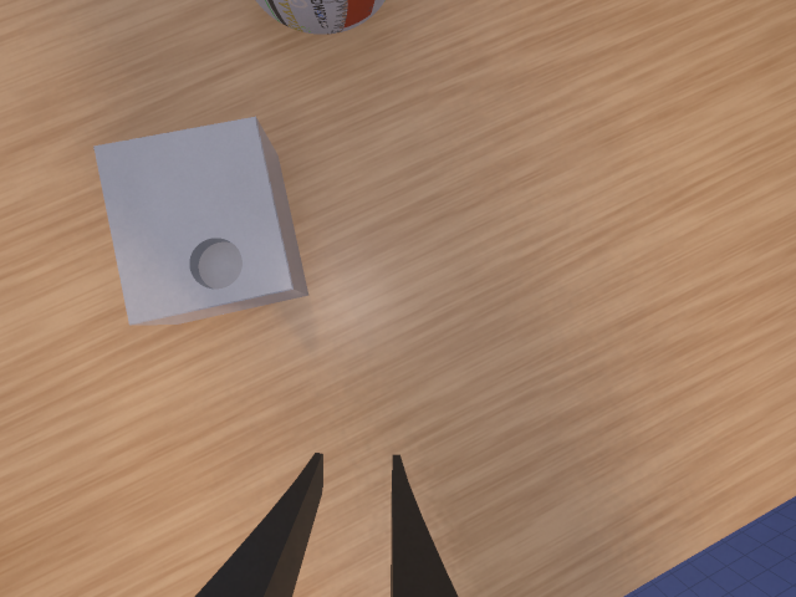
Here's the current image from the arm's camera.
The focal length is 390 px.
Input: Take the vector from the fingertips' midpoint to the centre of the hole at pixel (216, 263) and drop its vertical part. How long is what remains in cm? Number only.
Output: 9.4
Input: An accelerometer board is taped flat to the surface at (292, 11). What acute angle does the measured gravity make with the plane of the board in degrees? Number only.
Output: 9
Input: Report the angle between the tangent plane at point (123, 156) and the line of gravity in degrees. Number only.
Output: 90
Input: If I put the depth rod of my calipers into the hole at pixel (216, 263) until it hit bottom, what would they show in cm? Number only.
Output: 0.8
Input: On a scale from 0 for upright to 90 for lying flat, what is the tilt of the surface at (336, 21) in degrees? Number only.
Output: 12
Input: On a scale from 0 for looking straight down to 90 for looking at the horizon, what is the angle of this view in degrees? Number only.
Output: 5
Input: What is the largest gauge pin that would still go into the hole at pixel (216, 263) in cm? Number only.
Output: 2.0
